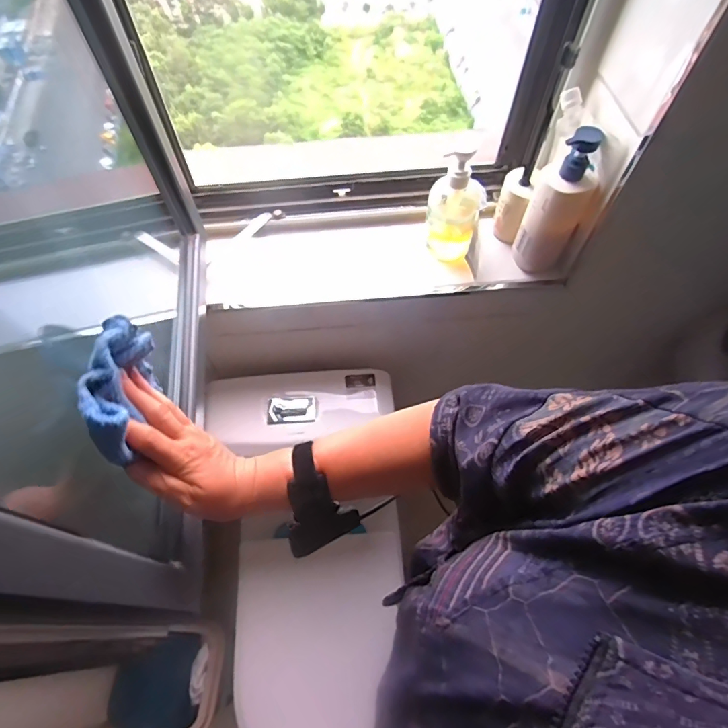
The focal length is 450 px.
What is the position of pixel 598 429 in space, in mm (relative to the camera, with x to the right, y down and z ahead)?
(132, 37, 261)

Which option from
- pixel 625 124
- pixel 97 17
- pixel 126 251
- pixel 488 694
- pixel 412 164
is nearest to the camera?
pixel 488 694

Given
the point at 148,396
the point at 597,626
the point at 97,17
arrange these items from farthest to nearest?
the point at 97,17
the point at 148,396
the point at 597,626

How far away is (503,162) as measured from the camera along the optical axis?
0.797 meters

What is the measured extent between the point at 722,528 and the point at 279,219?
0.725 m

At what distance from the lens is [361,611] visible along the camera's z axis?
2.998ft

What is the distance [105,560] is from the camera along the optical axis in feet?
0.924

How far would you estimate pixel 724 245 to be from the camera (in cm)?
65.5

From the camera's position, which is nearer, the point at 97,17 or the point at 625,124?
the point at 97,17

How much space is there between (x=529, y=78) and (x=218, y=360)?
695 mm

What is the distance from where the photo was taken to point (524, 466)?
11.68 inches

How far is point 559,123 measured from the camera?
654 millimetres

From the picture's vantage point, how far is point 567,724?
18.5 cm

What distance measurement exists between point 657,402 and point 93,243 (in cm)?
86.6

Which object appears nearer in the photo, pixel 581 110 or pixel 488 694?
pixel 488 694

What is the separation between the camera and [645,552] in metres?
0.196

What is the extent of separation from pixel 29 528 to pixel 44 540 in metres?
0.013

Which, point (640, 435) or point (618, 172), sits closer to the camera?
point (640, 435)

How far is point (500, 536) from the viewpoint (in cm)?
31.3

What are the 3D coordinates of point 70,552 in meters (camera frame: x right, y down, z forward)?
(-0.169, 0.108, 0.247)

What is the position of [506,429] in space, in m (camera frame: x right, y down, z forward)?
(0.100, 0.047, 0.322)

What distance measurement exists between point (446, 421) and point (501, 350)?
0.549 m

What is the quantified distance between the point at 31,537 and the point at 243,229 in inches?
25.15
